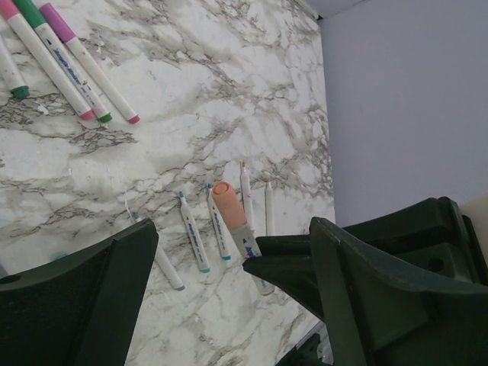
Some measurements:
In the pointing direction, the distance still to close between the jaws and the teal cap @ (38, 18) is 18.8cm.
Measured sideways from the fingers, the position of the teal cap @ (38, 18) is 16.6cm to the left.
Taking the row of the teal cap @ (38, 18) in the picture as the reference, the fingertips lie below it.
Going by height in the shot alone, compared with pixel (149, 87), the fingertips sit lower.
